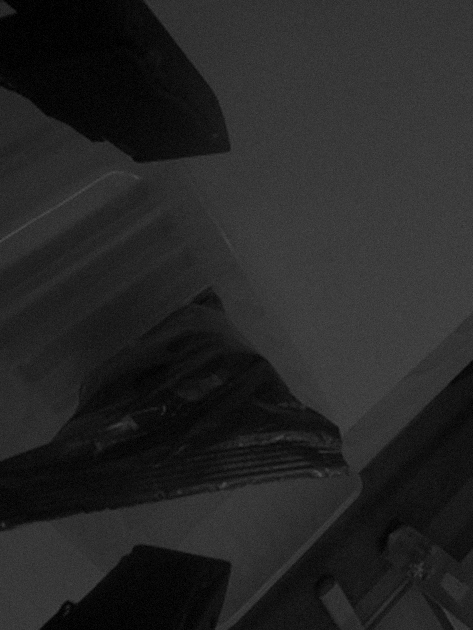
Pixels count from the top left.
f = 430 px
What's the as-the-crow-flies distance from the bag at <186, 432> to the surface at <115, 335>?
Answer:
~176 mm
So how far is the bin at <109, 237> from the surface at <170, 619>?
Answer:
~219 mm
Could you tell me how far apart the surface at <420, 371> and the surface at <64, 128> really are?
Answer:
~353 mm
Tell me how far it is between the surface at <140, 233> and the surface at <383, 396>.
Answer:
~241 mm
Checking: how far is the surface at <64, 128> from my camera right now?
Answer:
~238 mm
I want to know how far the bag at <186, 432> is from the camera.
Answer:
~102 mm
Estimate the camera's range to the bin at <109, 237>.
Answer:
~256 mm
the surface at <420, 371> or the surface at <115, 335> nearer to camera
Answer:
The surface at <115, 335>
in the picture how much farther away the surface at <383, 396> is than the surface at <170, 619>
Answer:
~292 mm
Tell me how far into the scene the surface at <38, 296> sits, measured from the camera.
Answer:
~245 mm
